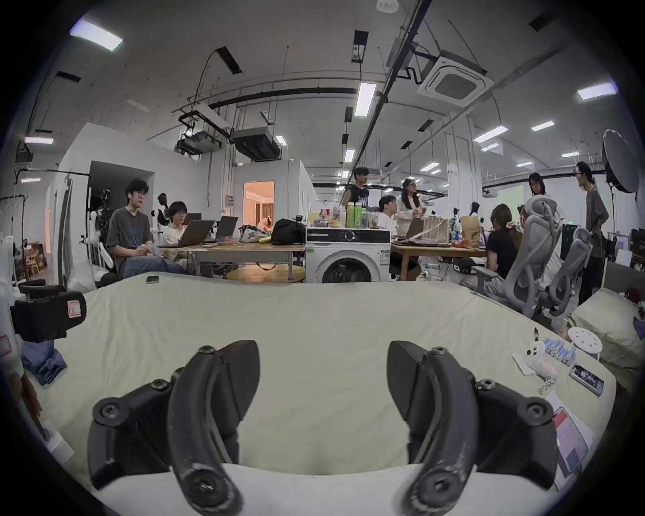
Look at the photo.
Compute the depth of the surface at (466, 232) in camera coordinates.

1.22 m

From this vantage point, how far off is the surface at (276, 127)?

6.09 m

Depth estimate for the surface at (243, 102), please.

4.44 m

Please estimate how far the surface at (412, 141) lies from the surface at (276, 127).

5.83 m

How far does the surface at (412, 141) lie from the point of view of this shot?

6.89 m

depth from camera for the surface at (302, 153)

7.60 m

